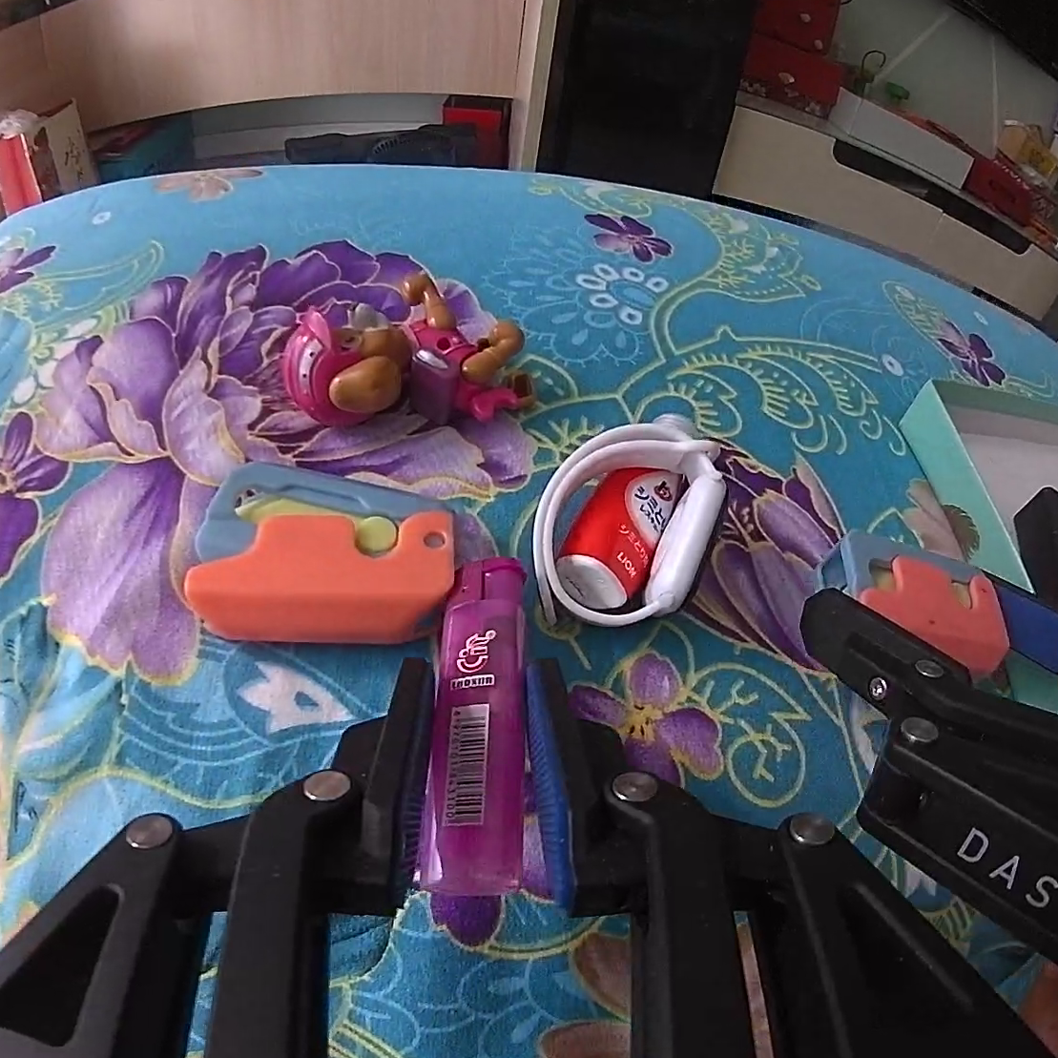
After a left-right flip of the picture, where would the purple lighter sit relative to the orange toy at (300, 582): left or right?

left

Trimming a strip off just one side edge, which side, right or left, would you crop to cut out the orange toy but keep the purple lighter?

left

